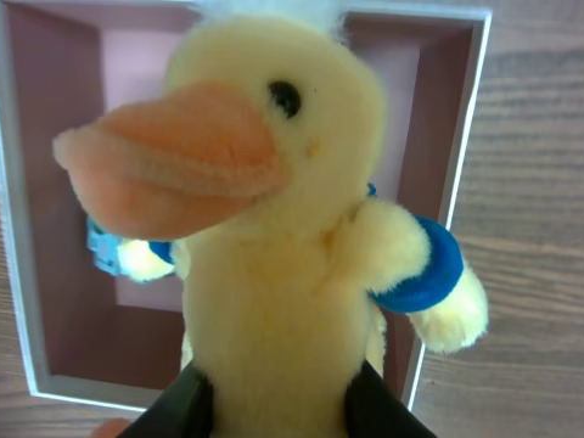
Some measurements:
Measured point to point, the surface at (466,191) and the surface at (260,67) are 21.3 centimeters apart.
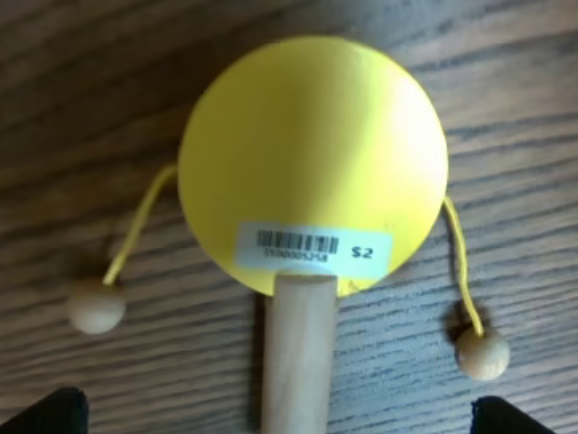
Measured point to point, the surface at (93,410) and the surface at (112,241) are 4.8 centimeters apart.
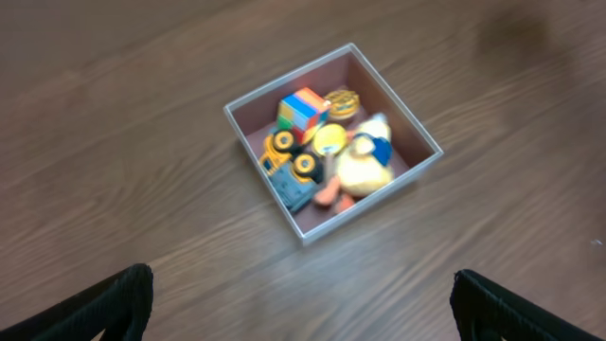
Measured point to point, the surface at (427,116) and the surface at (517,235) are 20.8 centimeters apart.
